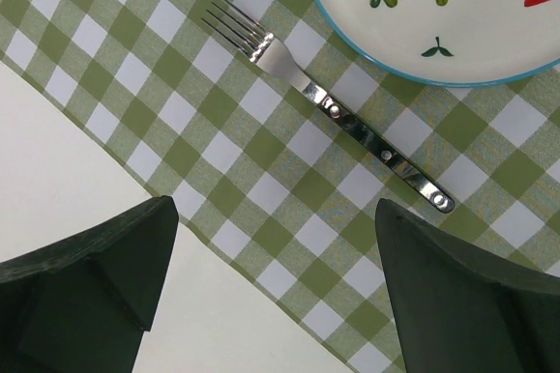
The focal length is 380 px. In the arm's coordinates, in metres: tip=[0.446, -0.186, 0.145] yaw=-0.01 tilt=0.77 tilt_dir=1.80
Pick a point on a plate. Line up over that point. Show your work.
Plate: at (450, 6)
Where the gripper would land: (321, 159)
Error right in the image ≈ 0.080 m
Error up in the image ≈ 0.101 m
Image right, in the arm's axes = (cos(yaw), sin(yaw)) = (cos(-0.01), sin(-0.01)) = (1.000, -0.010)
Image up, in the arm's axes = (-sin(yaw), cos(yaw)) = (0.010, 1.000)
Move = error right × image right + error up × image up = 0.080 × (1.000, -0.010) + 0.101 × (0.010, 1.000) = (0.081, 0.100) m
New position = tip + move = (0.446, -0.186) + (0.081, 0.100) = (0.527, -0.086) m
Length of the move = √(0.081² + 0.100²) = 0.129 m
Lined up already (within 0.02 m)? 0.129 ≥ 0.02, so no
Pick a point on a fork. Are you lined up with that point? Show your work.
Fork: at (265, 51)
Where the gripper would land: (321, 159)
Error right in the image ≈ -0.042 m
Error up in the image ≈ 0.077 m
Image right, in the arm's axes = (cos(yaw), sin(yaw)) = (cos(-0.01), sin(-0.01)) = (1.000, -0.010)
Image up, in the arm's axes = (-sin(yaw), cos(yaw)) = (0.010, 1.000)
Move = error right × image right + error up × image up = -0.042 × (1.000, -0.010) + 0.077 × (0.010, 1.000) = (-0.041, 0.077) m
New position = tip + move = (0.446, -0.186) + (-0.041, 0.077) = (0.405, -0.109) m
Length of the move = √((-0.041)² + 0.077²) = 0.087 m
Lined up (within 0.02 m)? 0.087 ≥ 0.02, so no
